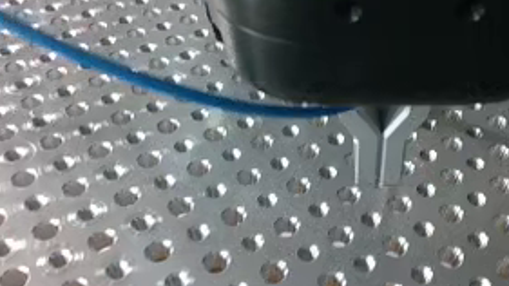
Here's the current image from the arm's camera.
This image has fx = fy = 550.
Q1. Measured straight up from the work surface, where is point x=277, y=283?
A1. 0.000 metres.

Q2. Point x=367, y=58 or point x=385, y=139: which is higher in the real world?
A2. Point x=367, y=58.

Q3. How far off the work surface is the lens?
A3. 0.165 metres.

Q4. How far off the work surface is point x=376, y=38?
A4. 0.119 metres.

